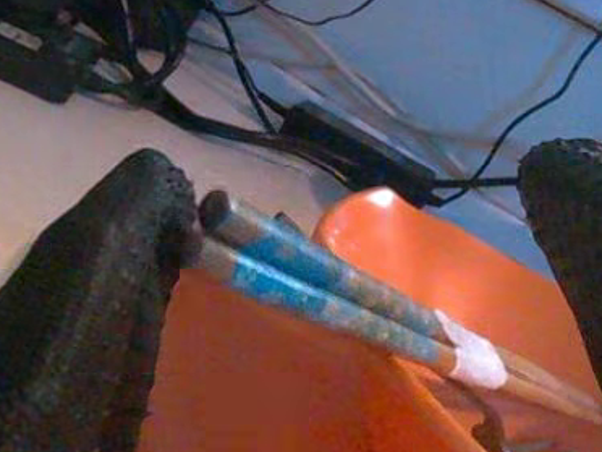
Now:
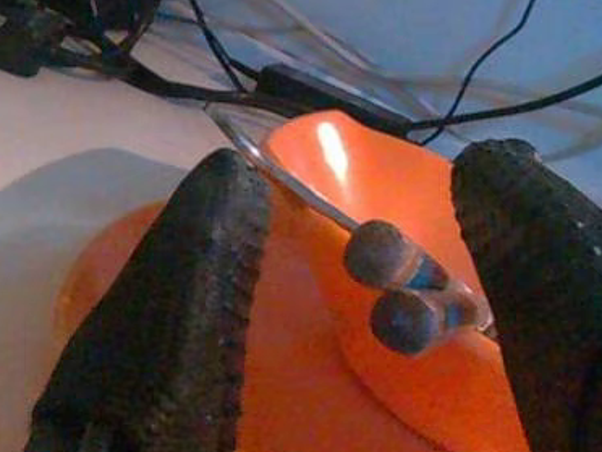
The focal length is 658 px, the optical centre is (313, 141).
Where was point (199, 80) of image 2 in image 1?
[228, 115]
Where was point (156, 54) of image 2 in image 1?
[184, 80]
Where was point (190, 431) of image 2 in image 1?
on the gripper
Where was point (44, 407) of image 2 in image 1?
on the gripper
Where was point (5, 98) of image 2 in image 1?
[34, 127]
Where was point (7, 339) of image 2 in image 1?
hidden
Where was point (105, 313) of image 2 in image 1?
on the gripper
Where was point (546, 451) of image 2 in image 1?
on the gripper
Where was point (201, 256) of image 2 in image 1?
on the gripper
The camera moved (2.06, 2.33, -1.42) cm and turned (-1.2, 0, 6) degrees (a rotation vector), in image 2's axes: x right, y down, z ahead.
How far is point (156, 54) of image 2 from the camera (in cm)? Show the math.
Same point in image 1: (184, 80)
Lens distortion: small
Without the rotation = (184, 80) rotated by (1.2, 0, -6) degrees = (177, 80)
Parallax in y = 80 − 54 = 26 px
Pixels from centre = 80 − 141 = -61 px
Depth = (focal length × move down − pixels from centre × move ahead) ÷ parallax = (658 × 2.33 − (-61) × (-1.42)) ÷ 26 = (1533.14 − 86.62) ÷ 26 = 1446.52 ÷ 26 = 55.6 cm
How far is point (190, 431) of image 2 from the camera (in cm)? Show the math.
Same point in image 1: it moves with the camera, so can't triangulate
Depth by eye ≈ 6.2 cm
